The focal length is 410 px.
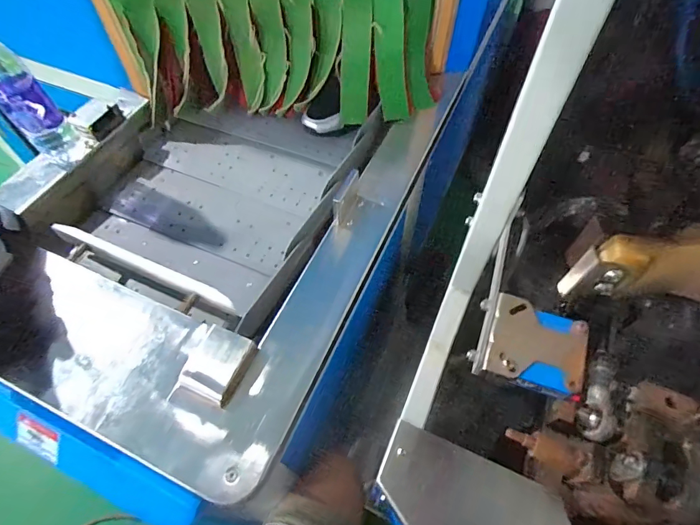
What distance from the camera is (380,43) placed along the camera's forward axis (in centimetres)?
70.7

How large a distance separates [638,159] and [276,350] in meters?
0.454

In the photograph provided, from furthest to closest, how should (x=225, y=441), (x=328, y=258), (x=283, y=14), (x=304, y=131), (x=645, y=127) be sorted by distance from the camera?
(x=304, y=131) > (x=283, y=14) > (x=328, y=258) > (x=225, y=441) > (x=645, y=127)

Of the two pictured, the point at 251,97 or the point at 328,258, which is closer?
the point at 328,258

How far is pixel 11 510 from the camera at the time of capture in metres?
0.869

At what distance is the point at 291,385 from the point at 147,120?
0.655 metres

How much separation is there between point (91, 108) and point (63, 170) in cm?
12.6

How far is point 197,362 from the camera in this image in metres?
0.490

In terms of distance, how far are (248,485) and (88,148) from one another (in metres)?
0.626

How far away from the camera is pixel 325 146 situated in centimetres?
76.9

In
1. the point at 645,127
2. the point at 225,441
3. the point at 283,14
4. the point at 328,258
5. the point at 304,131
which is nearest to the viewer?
the point at 645,127

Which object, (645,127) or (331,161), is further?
(331,161)

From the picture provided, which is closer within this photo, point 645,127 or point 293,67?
point 645,127

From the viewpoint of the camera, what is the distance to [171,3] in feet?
2.150

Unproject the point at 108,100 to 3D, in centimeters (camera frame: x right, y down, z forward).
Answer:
(-45.9, -30.7, 77.2)

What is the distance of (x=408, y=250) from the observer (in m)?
0.888

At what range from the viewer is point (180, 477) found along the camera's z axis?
0.436m

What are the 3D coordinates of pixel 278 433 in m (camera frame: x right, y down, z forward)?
(-0.081, 0.193, 0.465)

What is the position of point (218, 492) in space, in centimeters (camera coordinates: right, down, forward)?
(-13.7, 23.8, 42.9)

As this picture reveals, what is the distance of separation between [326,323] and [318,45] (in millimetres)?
492

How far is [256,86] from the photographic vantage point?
77.3cm

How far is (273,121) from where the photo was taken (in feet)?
2.583

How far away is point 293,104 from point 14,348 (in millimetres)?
569
